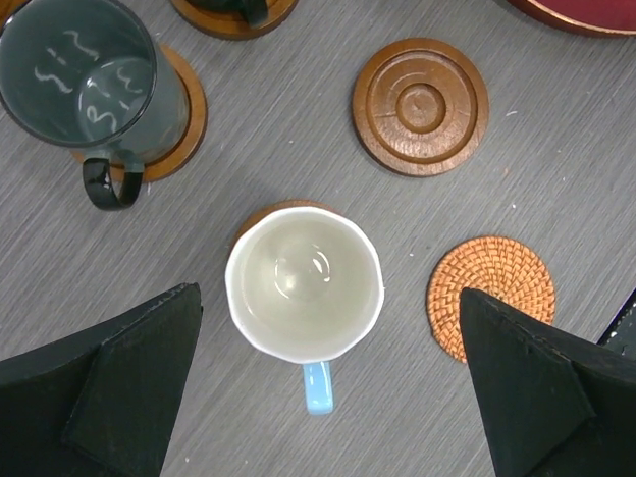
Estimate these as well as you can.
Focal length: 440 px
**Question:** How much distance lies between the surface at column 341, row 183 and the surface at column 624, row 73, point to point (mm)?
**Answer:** 261 millimetres.

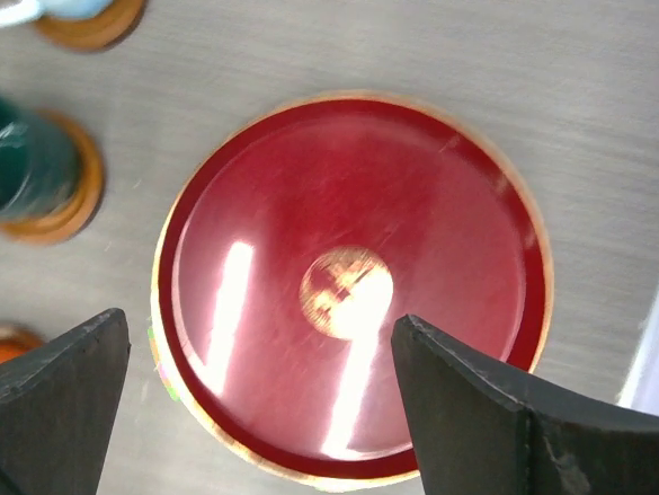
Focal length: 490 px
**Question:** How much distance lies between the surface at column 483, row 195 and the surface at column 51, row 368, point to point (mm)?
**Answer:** 364 millimetres.

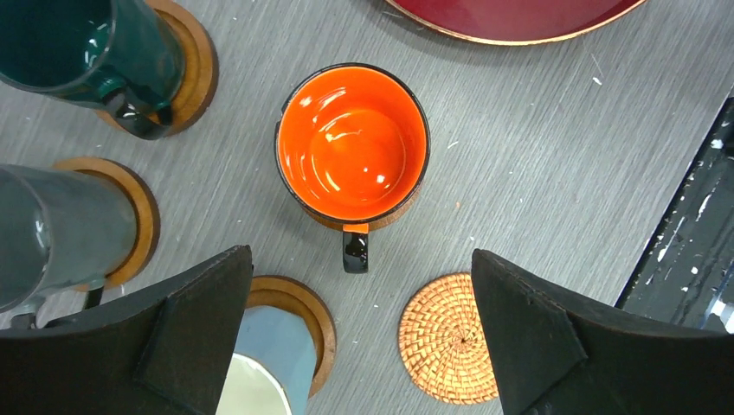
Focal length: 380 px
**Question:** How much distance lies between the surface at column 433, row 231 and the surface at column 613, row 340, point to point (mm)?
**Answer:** 238 millimetres.

